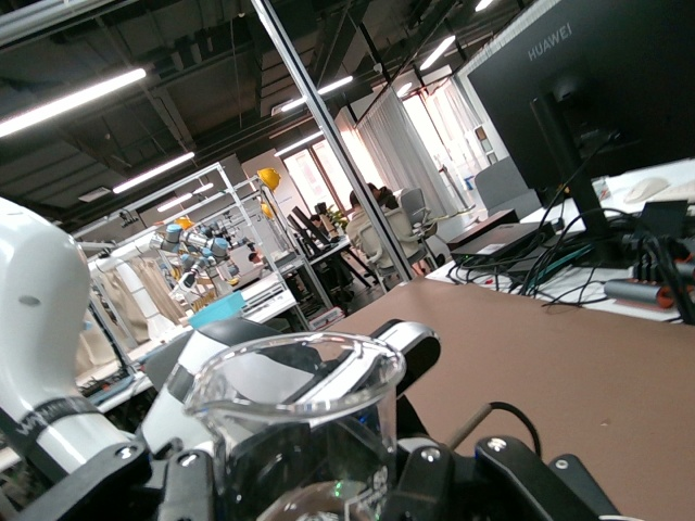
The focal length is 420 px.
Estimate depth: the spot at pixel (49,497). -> 8.7 centimetres
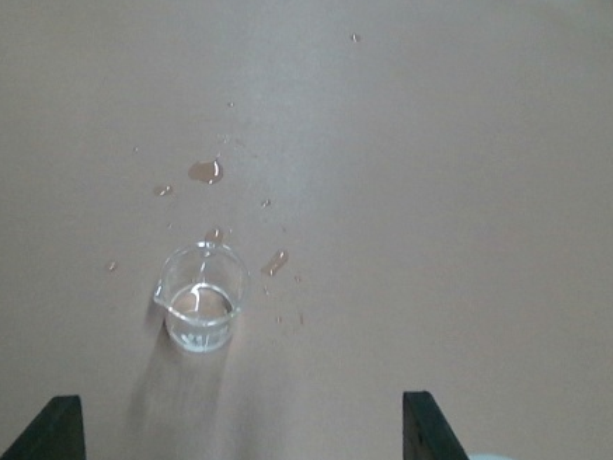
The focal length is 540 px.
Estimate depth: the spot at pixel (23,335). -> 32.2 centimetres
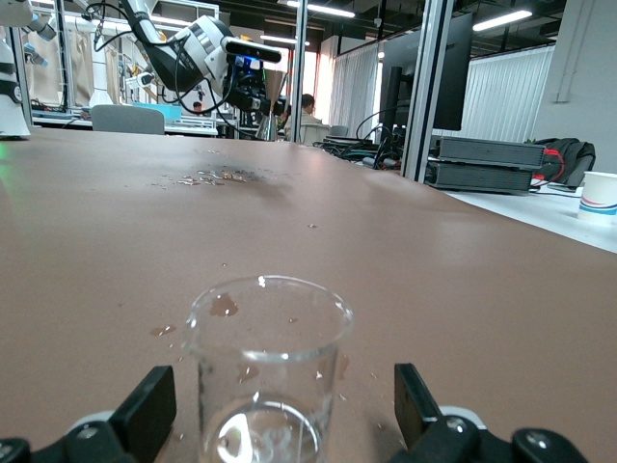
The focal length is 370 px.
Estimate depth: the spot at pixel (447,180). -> 87.6 centimetres
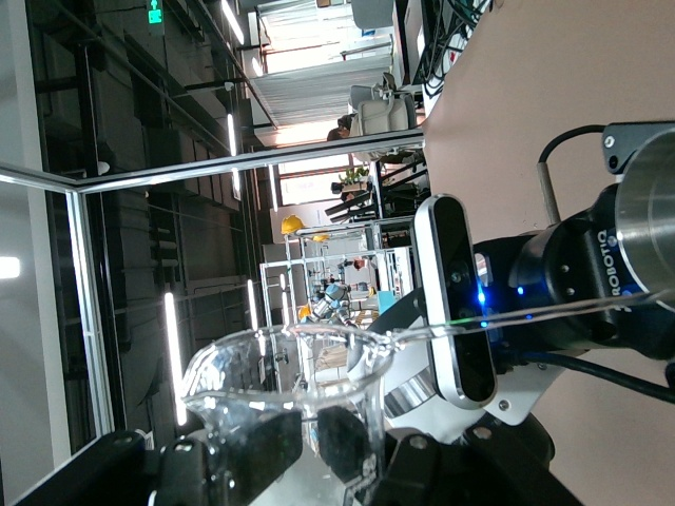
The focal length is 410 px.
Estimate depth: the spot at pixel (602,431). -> 47.6 centimetres
